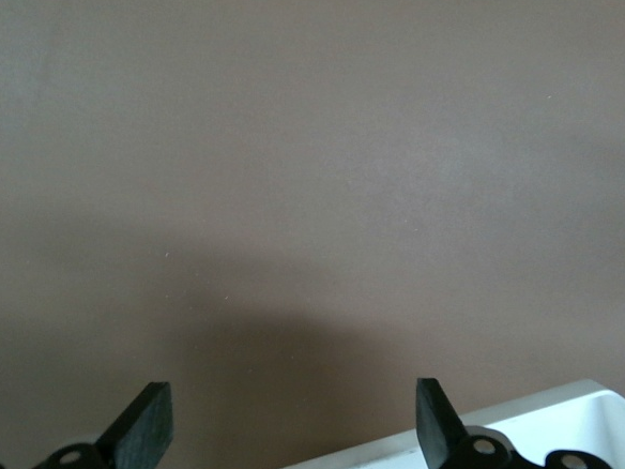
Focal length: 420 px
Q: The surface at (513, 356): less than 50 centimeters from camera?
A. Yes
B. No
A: A. Yes
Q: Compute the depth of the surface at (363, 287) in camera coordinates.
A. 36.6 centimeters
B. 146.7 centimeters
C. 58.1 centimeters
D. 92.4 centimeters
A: A. 36.6 centimeters
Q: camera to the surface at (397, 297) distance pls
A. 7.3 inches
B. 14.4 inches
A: B. 14.4 inches
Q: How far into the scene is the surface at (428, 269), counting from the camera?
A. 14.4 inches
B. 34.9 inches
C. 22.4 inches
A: A. 14.4 inches
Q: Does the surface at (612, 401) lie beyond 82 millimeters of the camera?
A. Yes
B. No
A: A. Yes
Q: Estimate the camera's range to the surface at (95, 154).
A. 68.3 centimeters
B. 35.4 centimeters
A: B. 35.4 centimeters
